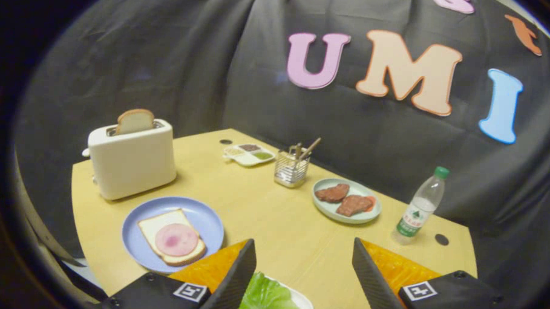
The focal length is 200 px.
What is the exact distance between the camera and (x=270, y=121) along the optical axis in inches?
37.35

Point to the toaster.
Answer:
(131, 162)

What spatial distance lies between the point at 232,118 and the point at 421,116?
93.1cm

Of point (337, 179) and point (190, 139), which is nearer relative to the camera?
point (337, 179)

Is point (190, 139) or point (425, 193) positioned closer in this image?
point (425, 193)

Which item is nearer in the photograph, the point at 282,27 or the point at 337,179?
the point at 337,179

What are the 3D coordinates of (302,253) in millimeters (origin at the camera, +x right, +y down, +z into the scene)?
(45, 216, 332)

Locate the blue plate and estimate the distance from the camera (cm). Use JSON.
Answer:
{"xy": [202, 219], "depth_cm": 36.9}

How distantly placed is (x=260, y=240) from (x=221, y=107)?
0.947 metres

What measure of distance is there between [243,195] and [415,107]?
0.638m

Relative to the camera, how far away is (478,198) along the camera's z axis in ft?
1.397

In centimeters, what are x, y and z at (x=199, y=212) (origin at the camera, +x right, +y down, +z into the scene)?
(-16.6, 13.6, 38.6)

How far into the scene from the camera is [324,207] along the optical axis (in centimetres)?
44.4

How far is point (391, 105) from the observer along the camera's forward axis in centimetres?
59.3

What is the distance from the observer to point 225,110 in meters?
1.113

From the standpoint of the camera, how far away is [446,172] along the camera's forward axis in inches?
10.69

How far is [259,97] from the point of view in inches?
37.09

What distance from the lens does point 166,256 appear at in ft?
0.814

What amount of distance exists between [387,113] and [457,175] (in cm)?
37.8
